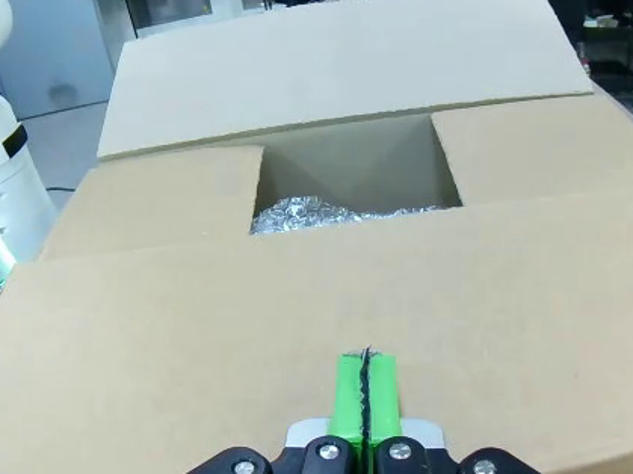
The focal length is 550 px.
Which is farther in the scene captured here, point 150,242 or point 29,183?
point 29,183

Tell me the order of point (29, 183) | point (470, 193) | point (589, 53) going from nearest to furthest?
point (470, 193)
point (29, 183)
point (589, 53)

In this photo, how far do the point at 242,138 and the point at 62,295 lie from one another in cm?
17.1

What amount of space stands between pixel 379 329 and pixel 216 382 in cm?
5.5

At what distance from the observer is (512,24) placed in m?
0.363

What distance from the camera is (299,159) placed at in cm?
36.0

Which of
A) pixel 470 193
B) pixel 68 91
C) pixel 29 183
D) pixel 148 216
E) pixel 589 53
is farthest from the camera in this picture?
pixel 68 91

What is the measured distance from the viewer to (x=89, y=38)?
351.6cm

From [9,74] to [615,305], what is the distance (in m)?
4.447

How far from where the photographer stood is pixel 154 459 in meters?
0.151

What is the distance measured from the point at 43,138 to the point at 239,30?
3.550 meters

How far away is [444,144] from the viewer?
297mm

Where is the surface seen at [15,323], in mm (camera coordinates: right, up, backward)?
(-130, -37, -211)

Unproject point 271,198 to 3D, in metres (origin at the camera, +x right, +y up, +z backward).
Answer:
(-0.031, 0.026, -0.371)

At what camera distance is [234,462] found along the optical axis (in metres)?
0.100

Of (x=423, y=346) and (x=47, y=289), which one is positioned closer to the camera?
(x=423, y=346)

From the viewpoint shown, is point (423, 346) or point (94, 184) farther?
point (94, 184)

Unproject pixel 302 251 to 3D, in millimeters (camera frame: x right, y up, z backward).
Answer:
(-5, -6, -212)

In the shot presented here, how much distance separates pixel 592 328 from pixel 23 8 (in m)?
4.231

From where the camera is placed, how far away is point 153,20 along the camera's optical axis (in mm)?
3916

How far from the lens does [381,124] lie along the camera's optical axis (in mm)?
344

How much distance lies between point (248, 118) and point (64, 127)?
143.90 inches

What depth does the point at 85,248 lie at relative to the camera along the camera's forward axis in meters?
0.275
